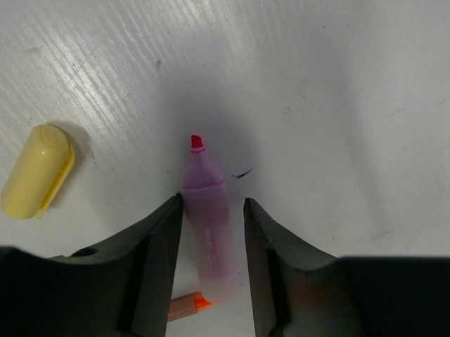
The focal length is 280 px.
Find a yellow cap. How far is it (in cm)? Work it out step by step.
Pixel: (35, 179)
Edges: (17, 218), (61, 130)
Span in pixels = √((61 - 17)² + (218 - 130)²) = 98 px
Actual span ≈ 4.4 cm
Depth = focal length × actual span / span in pixels = 280 × 4.4 / 98 = 12.6 cm
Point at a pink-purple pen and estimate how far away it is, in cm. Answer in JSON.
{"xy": [209, 232], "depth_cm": 14.7}
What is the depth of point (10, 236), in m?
0.147
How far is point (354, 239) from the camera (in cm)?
18.0
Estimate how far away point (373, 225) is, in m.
0.177
